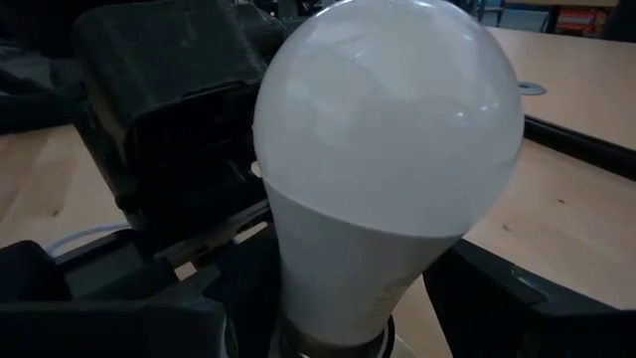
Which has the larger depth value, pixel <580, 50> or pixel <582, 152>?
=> pixel <580, 50>
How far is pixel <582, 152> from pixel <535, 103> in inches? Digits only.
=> 7.0
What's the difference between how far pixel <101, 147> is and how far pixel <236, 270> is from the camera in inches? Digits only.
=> 2.4
